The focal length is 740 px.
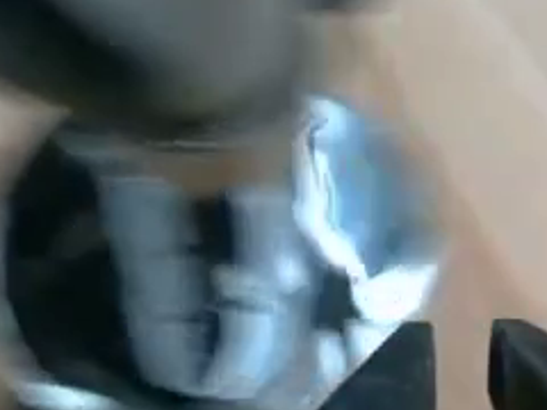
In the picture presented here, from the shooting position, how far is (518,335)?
93mm

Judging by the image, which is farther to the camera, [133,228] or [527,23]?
[527,23]

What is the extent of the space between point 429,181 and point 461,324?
43 mm

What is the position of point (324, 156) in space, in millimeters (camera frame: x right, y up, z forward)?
(14, 13, 193)

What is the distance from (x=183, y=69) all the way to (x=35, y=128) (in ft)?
0.373

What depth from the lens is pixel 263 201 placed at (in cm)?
18.5

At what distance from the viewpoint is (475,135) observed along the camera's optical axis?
0.212 metres

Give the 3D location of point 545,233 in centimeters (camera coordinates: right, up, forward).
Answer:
(7.4, -0.8, 19.5)

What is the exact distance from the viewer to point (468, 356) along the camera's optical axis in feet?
0.573

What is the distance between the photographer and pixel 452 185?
20.2 cm

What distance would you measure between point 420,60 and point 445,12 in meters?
0.024

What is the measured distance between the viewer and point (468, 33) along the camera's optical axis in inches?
9.20

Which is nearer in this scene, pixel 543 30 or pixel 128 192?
pixel 128 192

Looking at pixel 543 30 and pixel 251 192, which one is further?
pixel 543 30

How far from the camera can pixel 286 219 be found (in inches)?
7.19

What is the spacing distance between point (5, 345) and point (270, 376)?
0.191ft

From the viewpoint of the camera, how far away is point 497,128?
21.4 cm

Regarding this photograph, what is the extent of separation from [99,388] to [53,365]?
0.011 meters

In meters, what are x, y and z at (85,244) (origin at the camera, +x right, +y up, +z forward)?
(-0.042, -0.009, 0.179)

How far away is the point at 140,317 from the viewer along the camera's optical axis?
0.555ft

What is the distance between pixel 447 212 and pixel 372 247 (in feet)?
0.090
